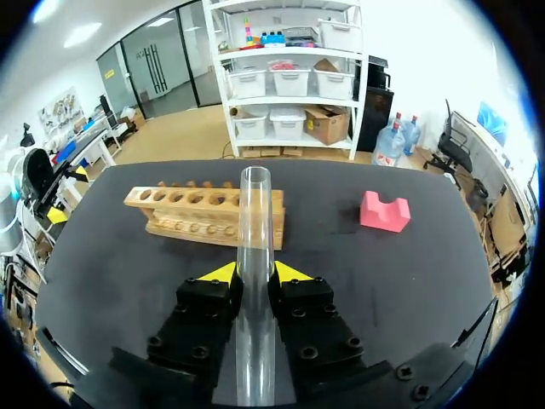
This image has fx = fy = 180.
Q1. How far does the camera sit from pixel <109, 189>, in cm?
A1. 38.8 centimetres

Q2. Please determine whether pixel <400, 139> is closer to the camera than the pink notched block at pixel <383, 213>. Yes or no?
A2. no

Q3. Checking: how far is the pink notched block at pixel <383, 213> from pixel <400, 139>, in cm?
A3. 143.3 centimetres

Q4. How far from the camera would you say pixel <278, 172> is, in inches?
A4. 14.1 inches

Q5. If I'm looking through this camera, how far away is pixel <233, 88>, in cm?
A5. 122.6 centimetres

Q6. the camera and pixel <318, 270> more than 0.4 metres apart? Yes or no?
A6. no

